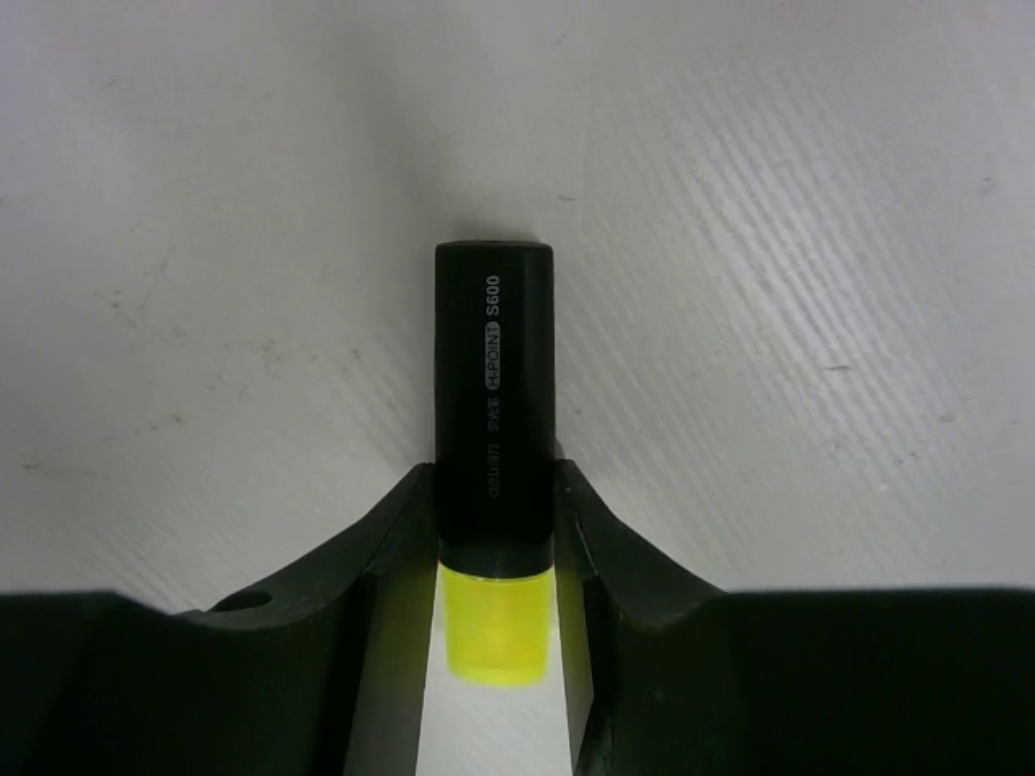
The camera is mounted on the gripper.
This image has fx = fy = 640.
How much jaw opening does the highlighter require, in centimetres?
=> 2.5
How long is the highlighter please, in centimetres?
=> 9.7
